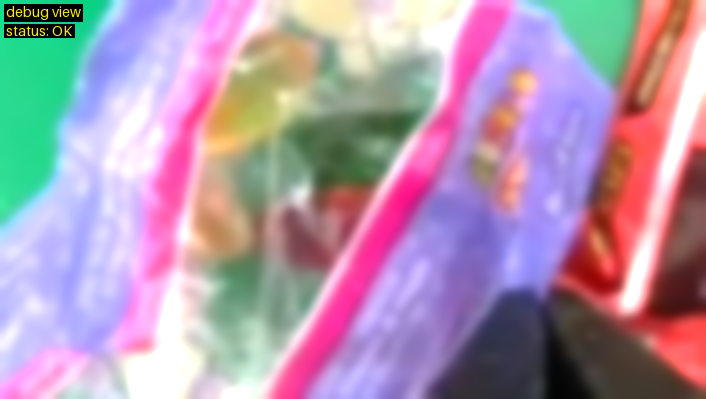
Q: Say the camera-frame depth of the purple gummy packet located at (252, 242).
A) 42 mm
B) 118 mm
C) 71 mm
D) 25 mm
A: B) 118 mm
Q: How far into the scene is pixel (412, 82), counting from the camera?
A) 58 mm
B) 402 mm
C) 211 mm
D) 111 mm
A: D) 111 mm
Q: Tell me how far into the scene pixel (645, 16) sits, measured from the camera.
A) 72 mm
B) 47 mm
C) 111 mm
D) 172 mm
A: C) 111 mm
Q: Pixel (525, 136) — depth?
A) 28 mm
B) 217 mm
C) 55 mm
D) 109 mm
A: D) 109 mm
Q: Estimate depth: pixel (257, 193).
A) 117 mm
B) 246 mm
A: A) 117 mm
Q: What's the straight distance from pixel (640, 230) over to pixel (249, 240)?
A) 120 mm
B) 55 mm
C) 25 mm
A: B) 55 mm
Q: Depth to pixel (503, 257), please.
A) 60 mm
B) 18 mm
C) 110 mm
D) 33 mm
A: C) 110 mm
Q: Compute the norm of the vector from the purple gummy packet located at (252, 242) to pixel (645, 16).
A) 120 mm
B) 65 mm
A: B) 65 mm
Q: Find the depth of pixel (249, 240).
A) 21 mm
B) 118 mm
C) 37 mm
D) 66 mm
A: B) 118 mm
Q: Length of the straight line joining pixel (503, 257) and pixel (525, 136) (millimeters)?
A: 17 mm
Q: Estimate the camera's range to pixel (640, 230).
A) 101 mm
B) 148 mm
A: A) 101 mm
